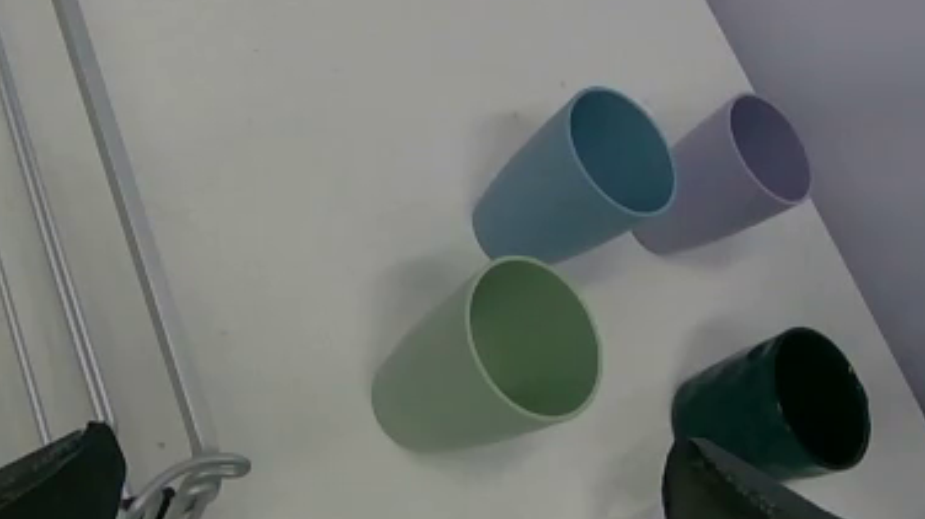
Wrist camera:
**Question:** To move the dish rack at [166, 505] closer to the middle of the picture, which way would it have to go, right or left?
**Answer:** Right.

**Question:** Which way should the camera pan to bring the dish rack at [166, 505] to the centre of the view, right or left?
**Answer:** Left.

